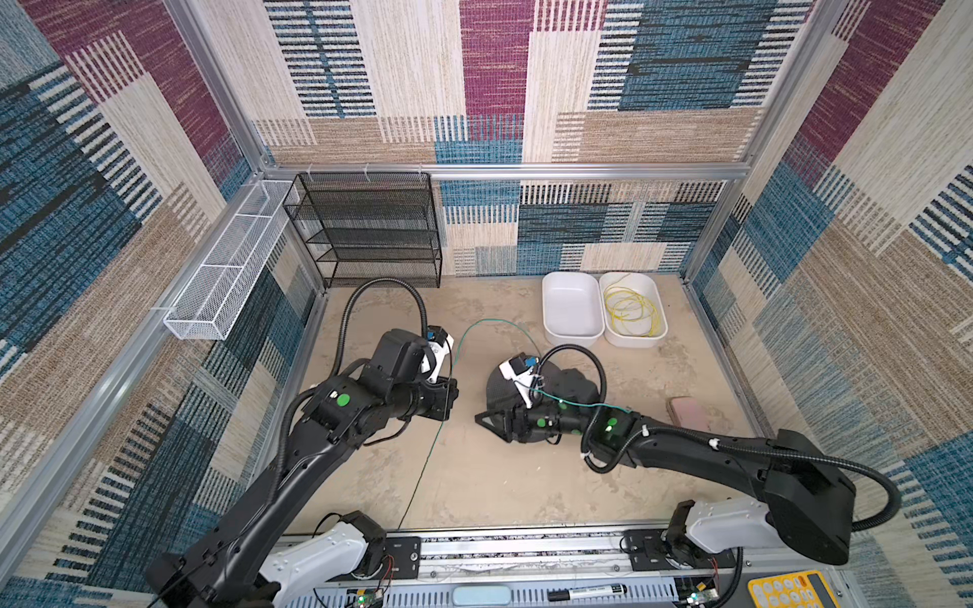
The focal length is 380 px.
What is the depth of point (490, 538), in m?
0.774
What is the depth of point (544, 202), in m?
1.084
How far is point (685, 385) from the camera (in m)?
0.991
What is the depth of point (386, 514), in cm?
79.6
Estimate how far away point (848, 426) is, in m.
0.726
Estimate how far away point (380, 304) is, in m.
1.177
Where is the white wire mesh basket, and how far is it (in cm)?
(200, 311), 70.3 cm
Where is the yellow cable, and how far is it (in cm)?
(632, 313), 113.8 cm
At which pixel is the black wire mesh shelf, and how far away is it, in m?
(359, 230), 1.127 m
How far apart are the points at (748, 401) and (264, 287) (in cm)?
128.6
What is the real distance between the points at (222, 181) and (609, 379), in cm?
101.1
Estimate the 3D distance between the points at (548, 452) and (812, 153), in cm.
84.2
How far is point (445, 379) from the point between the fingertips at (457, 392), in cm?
10.2
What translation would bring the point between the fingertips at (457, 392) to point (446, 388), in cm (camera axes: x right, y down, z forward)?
-0.8, -2.7, -10.5
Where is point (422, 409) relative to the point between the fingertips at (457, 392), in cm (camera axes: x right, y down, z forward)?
-4.3, 0.1, -11.9
